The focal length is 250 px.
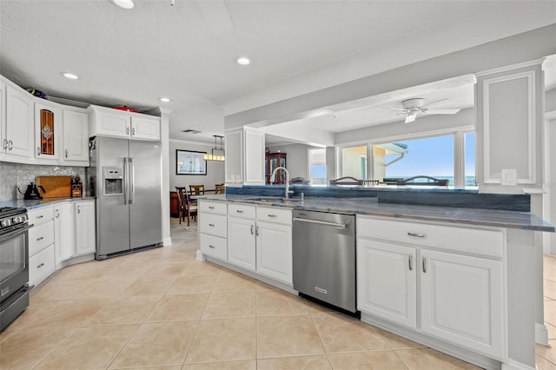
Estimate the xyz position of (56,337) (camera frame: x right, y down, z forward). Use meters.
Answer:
(-1.62, 1.12, 1.80)

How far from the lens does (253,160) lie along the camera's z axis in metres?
3.93

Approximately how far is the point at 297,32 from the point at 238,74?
103cm

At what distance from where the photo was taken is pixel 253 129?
12.8ft

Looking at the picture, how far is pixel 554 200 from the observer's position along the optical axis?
11.2 ft

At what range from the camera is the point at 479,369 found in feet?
4.83

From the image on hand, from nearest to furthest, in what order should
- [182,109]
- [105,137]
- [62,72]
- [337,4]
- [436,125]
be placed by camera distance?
[337,4] < [62,72] < [105,137] < [182,109] < [436,125]

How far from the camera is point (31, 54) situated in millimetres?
2408

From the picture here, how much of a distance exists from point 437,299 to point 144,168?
13.3 ft

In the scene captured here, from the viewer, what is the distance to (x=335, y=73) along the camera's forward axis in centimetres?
267

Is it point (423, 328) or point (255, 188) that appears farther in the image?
point (255, 188)

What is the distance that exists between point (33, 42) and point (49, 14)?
60 cm

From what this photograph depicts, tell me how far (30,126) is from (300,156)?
6.46 m

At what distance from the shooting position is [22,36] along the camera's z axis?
2.12 m

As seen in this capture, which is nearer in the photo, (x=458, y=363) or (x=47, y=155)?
(x=458, y=363)

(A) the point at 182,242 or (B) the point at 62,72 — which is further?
(A) the point at 182,242

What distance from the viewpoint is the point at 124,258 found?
3631 mm

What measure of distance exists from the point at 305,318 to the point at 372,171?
4971mm

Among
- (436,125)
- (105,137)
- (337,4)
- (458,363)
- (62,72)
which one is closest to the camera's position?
(458,363)

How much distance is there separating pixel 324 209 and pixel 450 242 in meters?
0.89

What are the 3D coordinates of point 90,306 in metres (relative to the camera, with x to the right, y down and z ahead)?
(-1.71, 1.11, 2.25)

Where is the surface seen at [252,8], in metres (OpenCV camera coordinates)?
(-0.19, -1.32, 1.83)

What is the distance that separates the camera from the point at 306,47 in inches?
92.9
